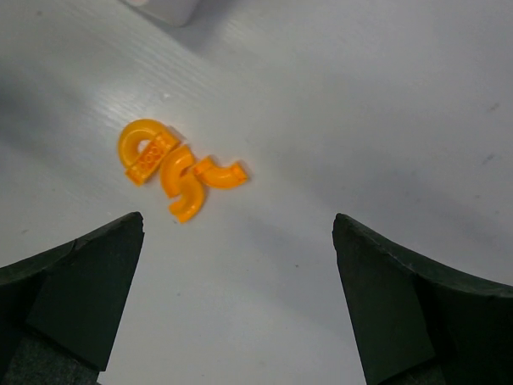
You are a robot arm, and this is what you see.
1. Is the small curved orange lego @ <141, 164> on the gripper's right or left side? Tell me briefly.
Left, I think.
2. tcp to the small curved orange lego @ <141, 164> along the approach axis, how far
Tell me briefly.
Around 9.0 cm forward.
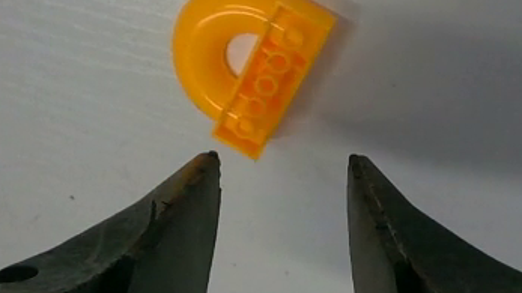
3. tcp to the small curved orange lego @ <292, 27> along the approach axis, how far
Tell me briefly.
Around 3.4 cm forward.
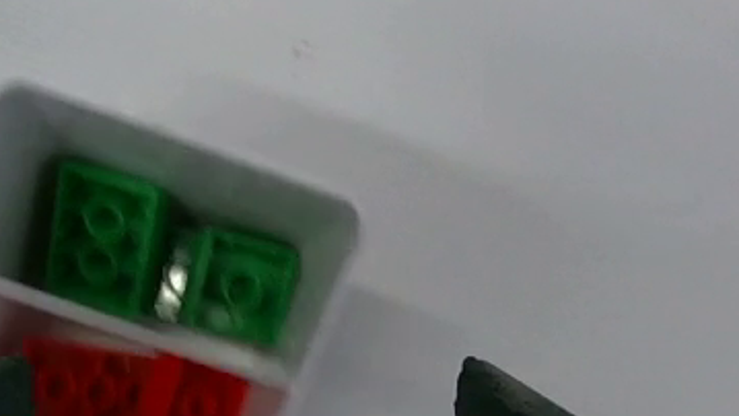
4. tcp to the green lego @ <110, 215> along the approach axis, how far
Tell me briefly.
Around 9.8 cm forward.
